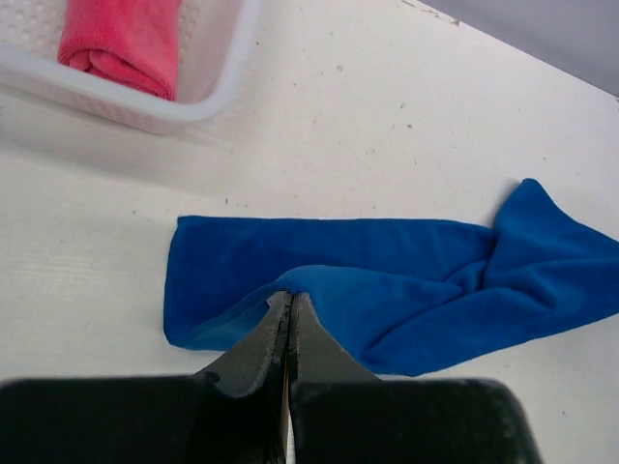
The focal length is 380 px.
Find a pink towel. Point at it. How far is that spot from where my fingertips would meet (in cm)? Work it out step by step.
Where the fingertips would meet: pixel (294, 297), depth ≈ 14.8 cm
Pink towel: pixel (121, 41), depth ≈ 25.3 cm
Forward = object depth - fingertip depth = 25.3 - 14.8 = 10.5 cm
Right of the fingertips ≈ -12.4 cm
Down from the fingertips ≈ -15.6 cm
Straight-line distance = √(forward² + right² + down²) = √(10.5² + (-12.4)² + (-15.6)²) = 22.5 cm
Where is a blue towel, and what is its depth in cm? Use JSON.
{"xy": [418, 295], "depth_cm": 39.3}
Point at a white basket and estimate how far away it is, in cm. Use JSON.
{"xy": [214, 81], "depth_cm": 26.3}
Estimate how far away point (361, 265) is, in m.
0.38
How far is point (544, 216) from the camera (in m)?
0.49
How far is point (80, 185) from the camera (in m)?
0.30
